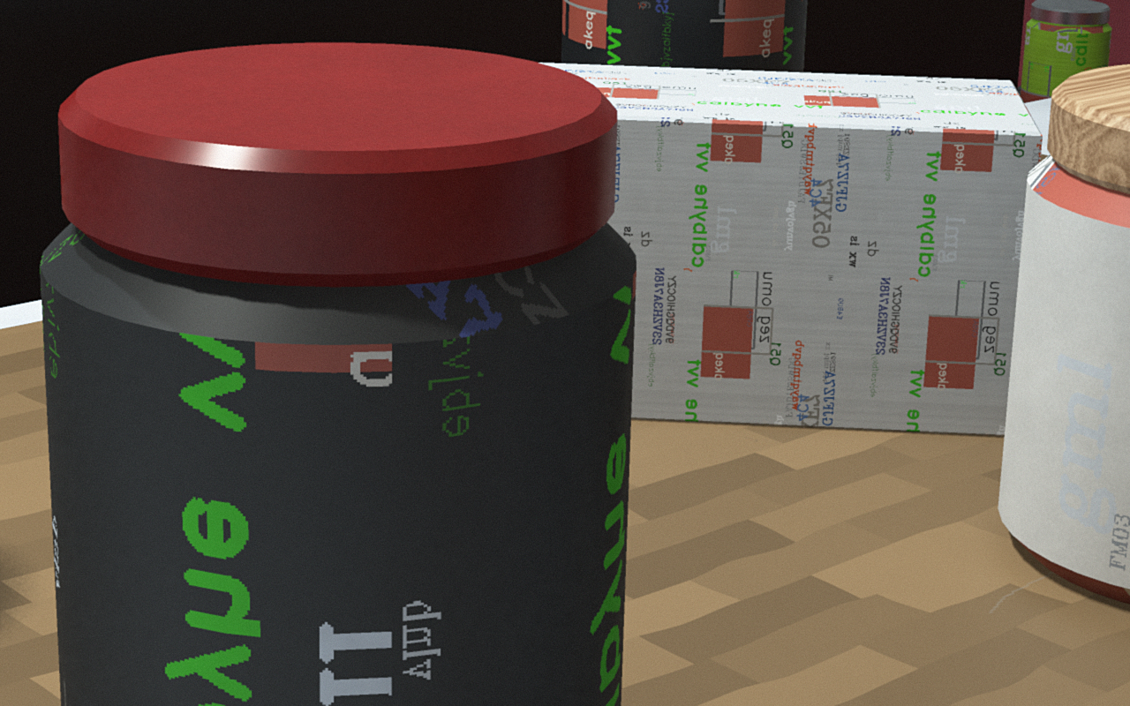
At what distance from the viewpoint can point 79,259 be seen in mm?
265

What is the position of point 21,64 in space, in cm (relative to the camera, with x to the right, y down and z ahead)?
(-23.0, -12.2, 98.3)

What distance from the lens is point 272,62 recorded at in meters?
0.290

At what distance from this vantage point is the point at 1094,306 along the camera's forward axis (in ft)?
1.516

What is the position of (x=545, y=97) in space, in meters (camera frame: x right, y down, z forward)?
(-0.002, -0.030, 0.274)

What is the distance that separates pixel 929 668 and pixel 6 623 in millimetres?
180

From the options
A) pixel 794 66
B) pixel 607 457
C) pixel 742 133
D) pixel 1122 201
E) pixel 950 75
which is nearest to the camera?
pixel 607 457

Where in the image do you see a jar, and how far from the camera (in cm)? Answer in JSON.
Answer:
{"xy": [339, 382], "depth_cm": 24.8}

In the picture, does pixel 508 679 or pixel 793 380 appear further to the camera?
pixel 793 380

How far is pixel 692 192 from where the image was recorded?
1.831ft

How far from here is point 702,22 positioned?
66.5 centimetres

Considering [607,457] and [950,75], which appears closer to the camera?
[607,457]

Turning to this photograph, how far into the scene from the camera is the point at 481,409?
10.01 inches

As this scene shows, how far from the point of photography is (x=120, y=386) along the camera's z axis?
10.08 inches

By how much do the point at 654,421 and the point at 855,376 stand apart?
5.1cm

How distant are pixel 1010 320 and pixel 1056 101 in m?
0.097

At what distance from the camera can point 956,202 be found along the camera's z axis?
1.819 feet

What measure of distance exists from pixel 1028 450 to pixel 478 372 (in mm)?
258
